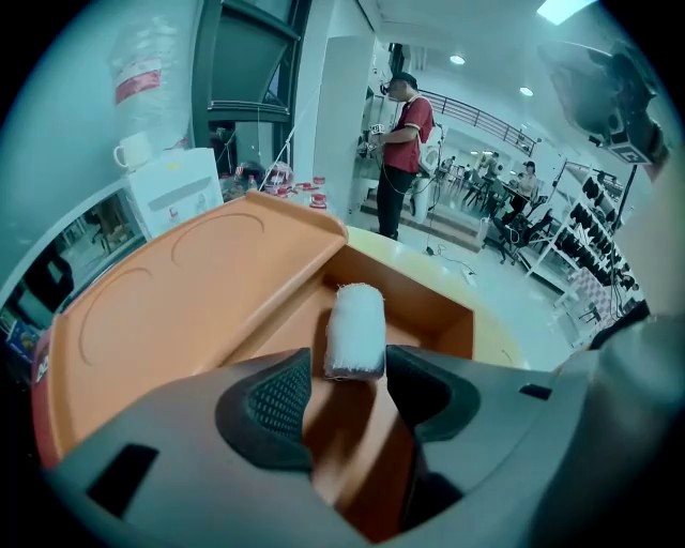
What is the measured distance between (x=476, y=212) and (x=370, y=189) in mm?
2238

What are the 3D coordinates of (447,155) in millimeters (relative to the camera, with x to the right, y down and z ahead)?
(4049, -4523, 4816)

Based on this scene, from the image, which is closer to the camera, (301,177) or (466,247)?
(301,177)

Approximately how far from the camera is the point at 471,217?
85.58 inches

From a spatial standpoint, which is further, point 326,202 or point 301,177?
point 301,177

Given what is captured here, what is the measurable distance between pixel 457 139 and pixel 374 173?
6864 millimetres

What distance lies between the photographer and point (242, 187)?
37.41 inches

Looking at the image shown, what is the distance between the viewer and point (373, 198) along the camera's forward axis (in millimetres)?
2253

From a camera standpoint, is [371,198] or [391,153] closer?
[391,153]

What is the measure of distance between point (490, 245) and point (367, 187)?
2127 mm

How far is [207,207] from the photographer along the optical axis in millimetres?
465

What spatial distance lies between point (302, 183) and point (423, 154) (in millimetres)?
980

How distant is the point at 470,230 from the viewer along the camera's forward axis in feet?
6.33

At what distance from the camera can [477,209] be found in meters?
2.78

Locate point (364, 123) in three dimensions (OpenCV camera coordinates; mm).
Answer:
(189, -1328, 1137)

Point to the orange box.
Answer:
(427, 307)

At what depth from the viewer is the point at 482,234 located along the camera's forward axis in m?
2.04

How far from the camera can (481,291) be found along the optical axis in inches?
48.78
